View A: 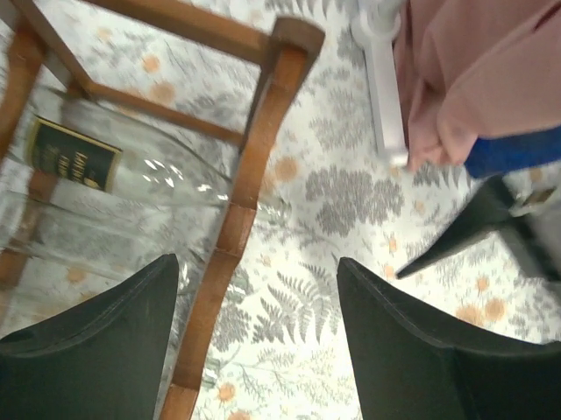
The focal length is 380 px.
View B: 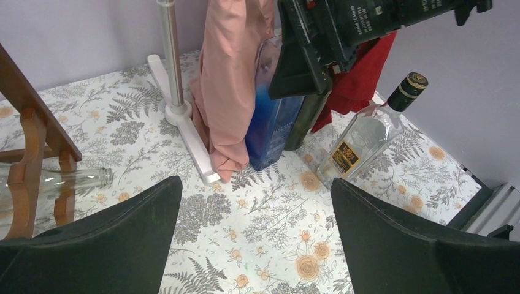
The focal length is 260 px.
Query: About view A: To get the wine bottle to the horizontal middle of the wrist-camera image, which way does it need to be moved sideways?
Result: Right.
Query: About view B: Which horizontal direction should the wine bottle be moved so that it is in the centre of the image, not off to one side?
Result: Left.
